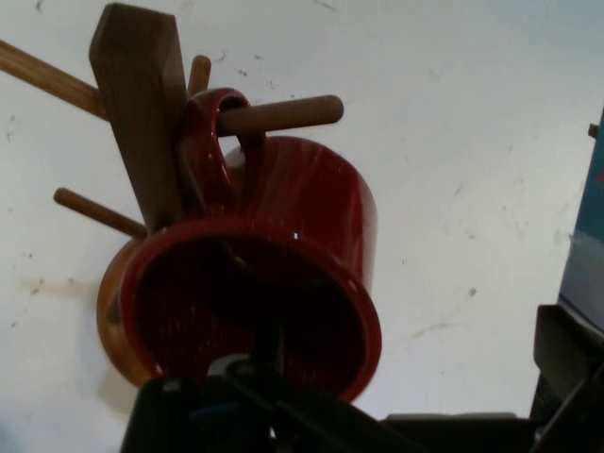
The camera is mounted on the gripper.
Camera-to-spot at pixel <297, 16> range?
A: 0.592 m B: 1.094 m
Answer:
A
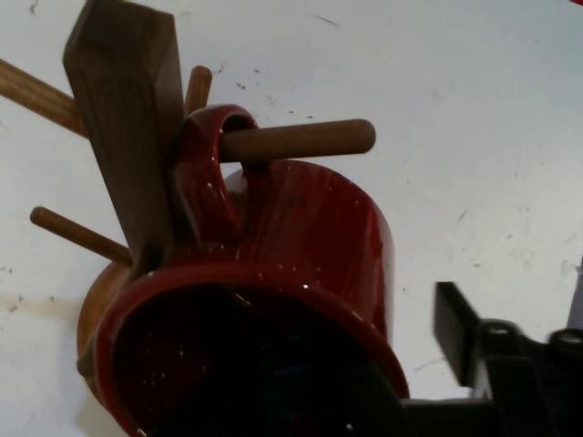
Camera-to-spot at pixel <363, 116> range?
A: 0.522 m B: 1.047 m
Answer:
A
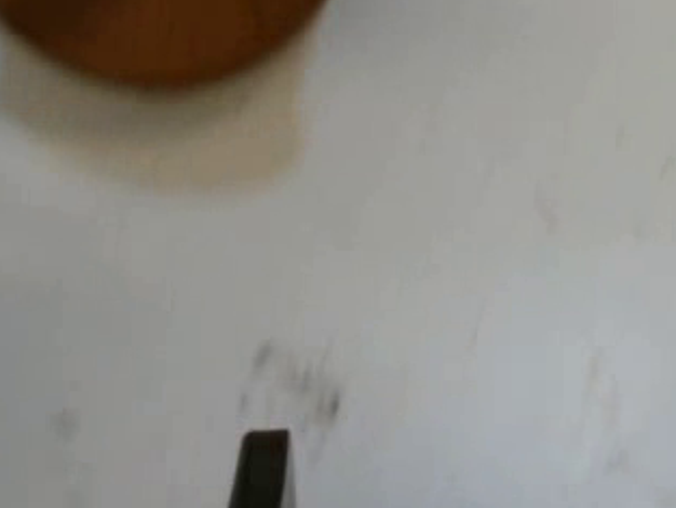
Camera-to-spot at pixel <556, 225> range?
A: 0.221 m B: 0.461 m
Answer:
B
